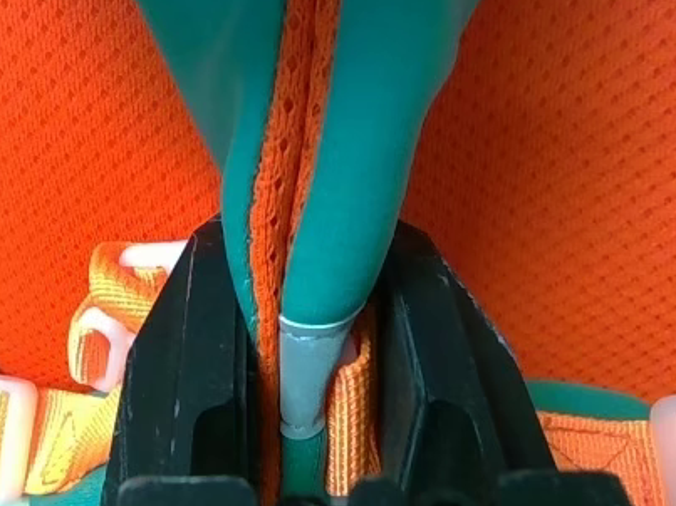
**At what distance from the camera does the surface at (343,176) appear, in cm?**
approx. 8.0 centimeters

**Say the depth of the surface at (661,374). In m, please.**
approx. 0.142 meters

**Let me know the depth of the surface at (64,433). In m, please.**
approx. 0.144 meters

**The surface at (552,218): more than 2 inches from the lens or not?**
yes

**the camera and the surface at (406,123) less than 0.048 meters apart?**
no

